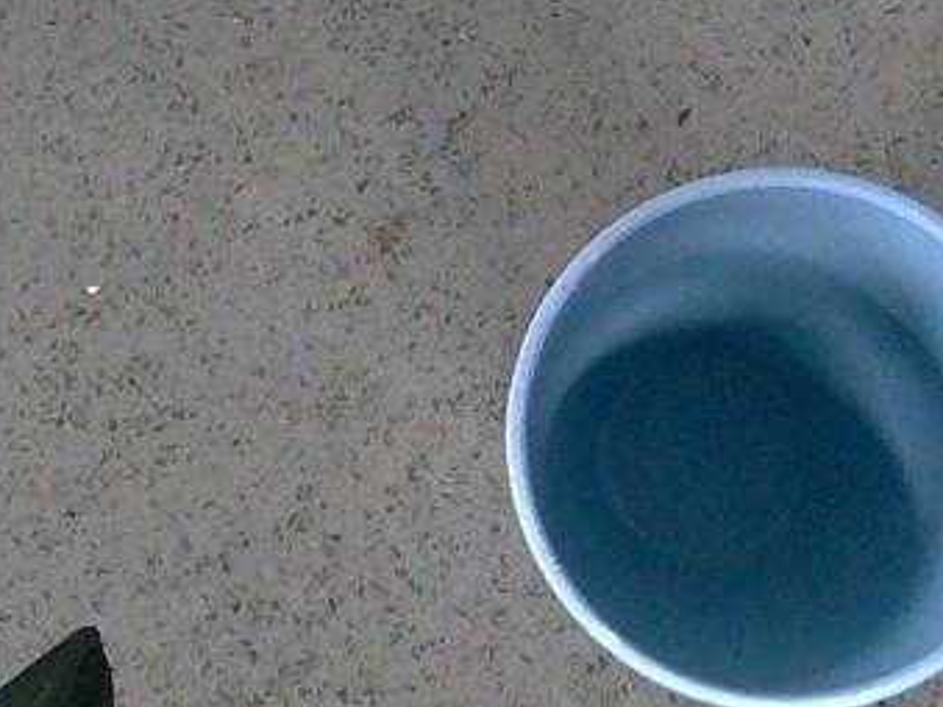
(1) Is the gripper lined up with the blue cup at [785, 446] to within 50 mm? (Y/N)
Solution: N.
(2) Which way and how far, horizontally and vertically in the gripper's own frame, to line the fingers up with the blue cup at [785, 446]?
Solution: Right by 6.8 cm; down by 6.1 cm.
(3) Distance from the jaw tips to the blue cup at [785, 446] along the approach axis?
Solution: 14.3 cm.
